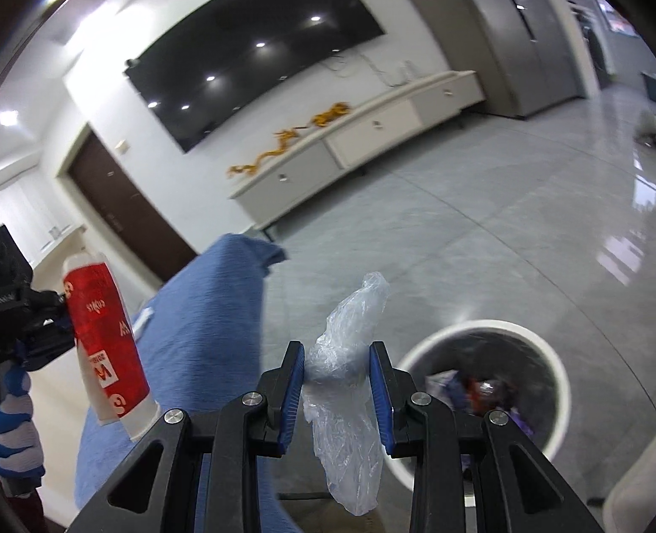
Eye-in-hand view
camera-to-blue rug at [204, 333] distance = 12 inches.
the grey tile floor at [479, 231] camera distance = 30 inches.
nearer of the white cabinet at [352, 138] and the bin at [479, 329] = The bin.
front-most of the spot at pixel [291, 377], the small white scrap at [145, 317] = The spot at pixel [291, 377].
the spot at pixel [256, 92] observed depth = 53 inches.
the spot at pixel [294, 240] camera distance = 58 inches.
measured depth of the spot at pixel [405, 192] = 47 inches.
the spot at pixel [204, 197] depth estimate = 67 inches.
